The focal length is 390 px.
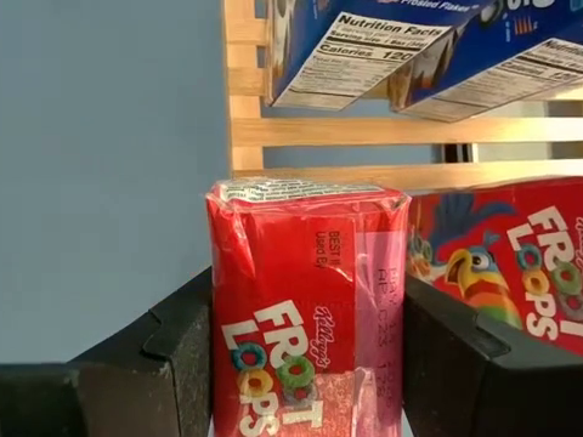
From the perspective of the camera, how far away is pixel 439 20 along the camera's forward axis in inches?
4.59

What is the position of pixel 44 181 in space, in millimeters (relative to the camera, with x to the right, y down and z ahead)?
(-217, -32, 332)

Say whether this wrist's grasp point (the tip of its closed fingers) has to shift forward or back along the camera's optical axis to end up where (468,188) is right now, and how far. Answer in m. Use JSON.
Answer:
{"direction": "forward", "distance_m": 0.062}

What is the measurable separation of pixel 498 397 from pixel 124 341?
5.7cm

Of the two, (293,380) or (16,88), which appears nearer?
(293,380)

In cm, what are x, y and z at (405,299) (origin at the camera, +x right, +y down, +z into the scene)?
(2.4, 1.7, 8.5)

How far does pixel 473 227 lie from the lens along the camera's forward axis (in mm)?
167

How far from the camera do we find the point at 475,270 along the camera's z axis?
0.168 m

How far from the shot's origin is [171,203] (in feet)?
1.188

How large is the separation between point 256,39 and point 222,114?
0.172 m

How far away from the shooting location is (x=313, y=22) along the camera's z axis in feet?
0.427

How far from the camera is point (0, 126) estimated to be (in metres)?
0.321

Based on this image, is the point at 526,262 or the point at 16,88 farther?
the point at 16,88

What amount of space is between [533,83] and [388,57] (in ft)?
0.245

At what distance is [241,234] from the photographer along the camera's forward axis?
79 mm

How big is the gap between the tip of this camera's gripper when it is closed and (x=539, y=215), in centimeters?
8.5

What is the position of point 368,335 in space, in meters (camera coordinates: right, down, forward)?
(0.016, 0.024, 0.083)

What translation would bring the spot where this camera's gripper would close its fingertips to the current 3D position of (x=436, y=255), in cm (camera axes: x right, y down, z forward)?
(6.4, 0.0, 8.2)

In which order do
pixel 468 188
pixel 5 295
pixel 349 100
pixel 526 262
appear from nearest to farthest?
pixel 526 262 → pixel 468 188 → pixel 349 100 → pixel 5 295

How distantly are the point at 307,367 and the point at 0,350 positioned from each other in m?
0.355

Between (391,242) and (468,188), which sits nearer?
(391,242)

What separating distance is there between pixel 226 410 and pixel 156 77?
34.1 cm

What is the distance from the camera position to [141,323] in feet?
0.226

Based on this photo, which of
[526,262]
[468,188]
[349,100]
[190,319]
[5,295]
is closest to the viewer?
[190,319]

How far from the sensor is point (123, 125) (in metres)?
0.349

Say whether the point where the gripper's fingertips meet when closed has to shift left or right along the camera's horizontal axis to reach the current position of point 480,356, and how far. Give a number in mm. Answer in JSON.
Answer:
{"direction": "right", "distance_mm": 24}

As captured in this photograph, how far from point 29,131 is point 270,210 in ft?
1.117
